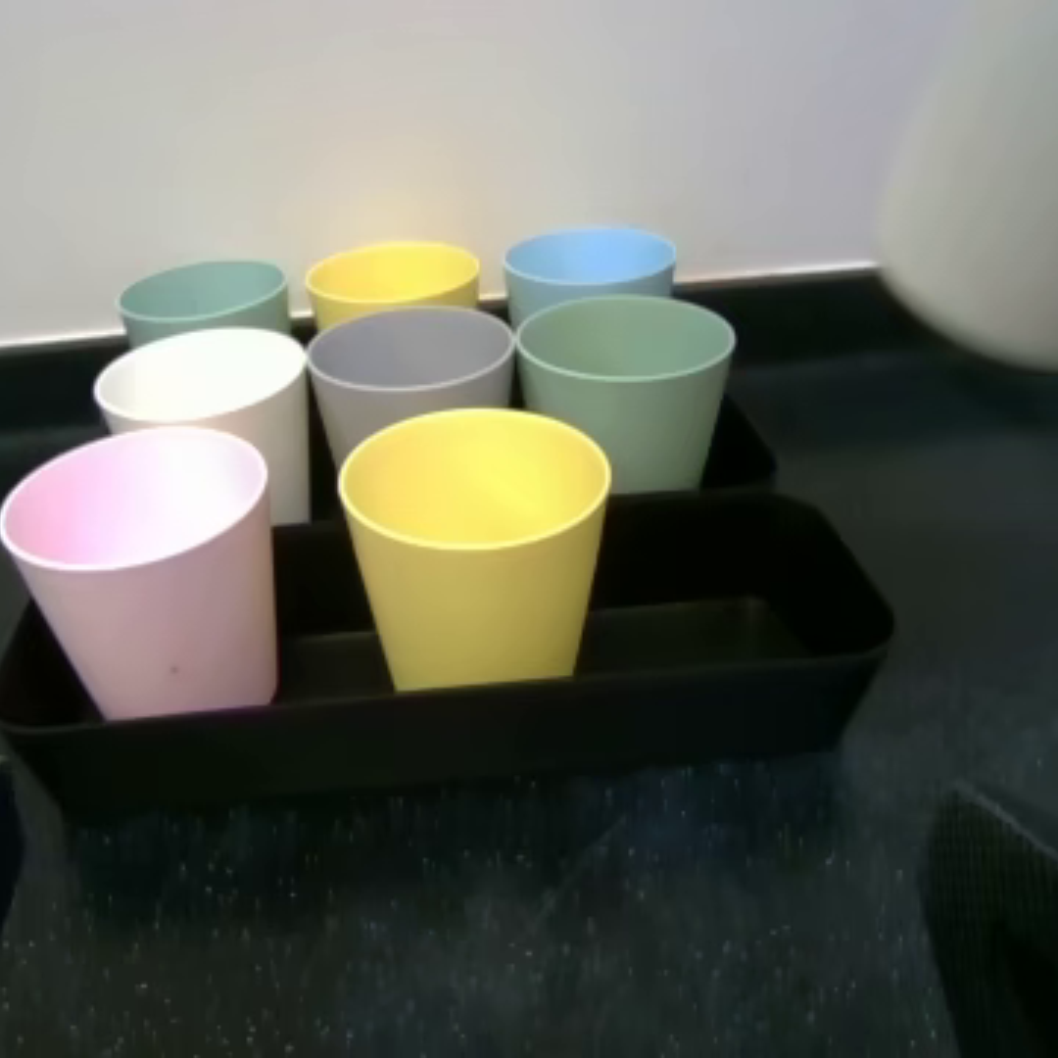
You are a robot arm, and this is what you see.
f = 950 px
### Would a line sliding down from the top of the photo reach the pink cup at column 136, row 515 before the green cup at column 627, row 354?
no

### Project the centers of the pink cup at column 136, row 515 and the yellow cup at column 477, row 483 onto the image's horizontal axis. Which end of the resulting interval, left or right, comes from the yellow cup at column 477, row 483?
right

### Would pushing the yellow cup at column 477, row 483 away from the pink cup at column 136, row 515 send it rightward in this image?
yes

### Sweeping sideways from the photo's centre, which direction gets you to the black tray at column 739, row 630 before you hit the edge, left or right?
right

